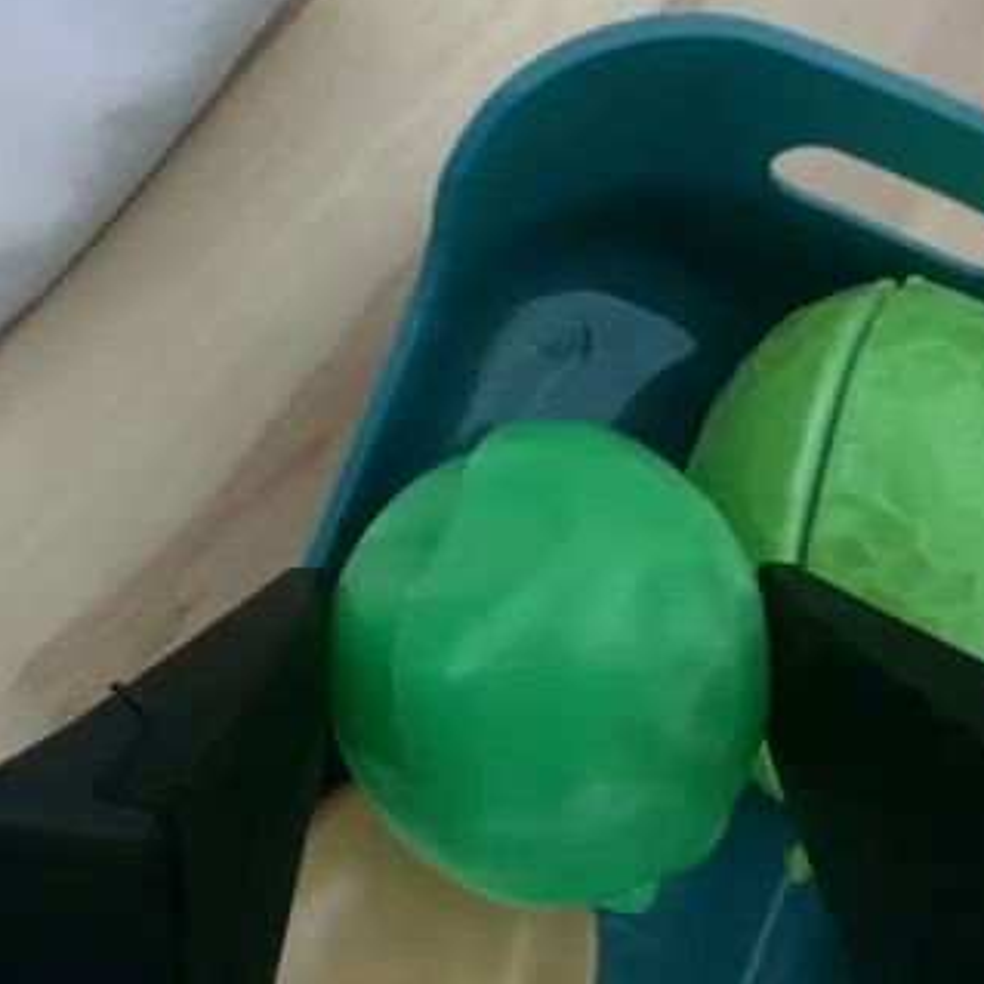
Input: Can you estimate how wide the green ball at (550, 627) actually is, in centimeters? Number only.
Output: 3.8
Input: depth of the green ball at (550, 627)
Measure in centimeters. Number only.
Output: 8.1
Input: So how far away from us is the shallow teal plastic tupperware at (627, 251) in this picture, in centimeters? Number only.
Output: 14.1
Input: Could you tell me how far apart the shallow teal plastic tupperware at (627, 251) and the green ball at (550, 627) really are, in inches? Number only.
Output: 2.9
